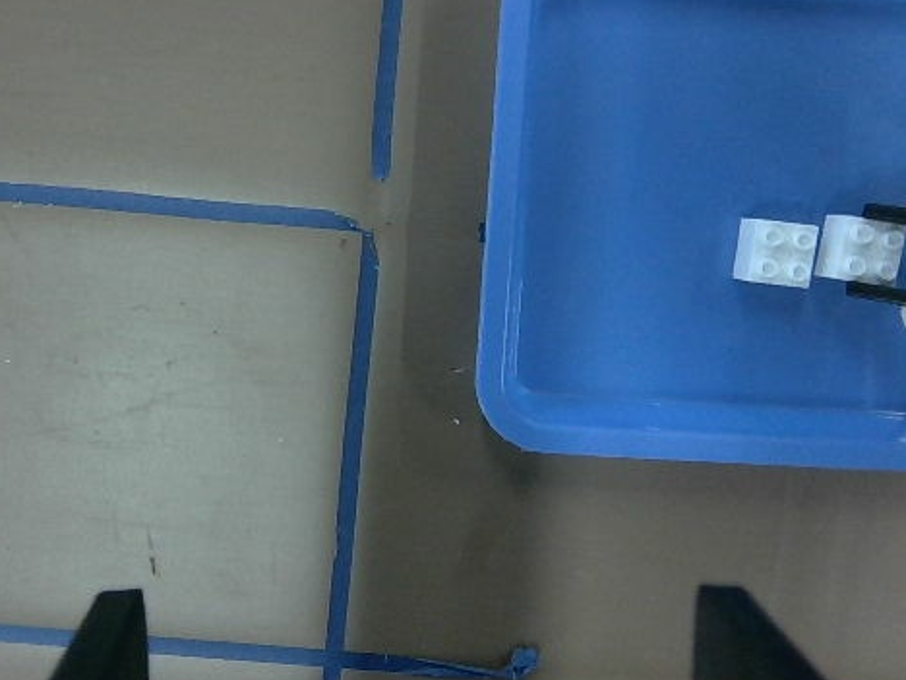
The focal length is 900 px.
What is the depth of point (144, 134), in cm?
47.1
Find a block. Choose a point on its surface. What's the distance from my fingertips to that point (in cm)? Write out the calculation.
Where the fingertips would meet: pixel (425, 597), depth ≈ 16.0 cm
Block: pixel (773, 250), depth ≈ 45.5 cm
Forward = object depth - fingertip depth = 45.5 - 16.0 = 29.5 cm
Right of the fingertips ≈ 19.9 cm
Down from the fingertips ≈ -7.0 cm
Straight-line distance = sqrt(forward^2 + right^2 + down^2) = sqrt(29.5^2 + 19.9^2 + (-7.0)^2) = 36.3 cm
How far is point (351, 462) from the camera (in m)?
0.485
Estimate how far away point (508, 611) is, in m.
0.494
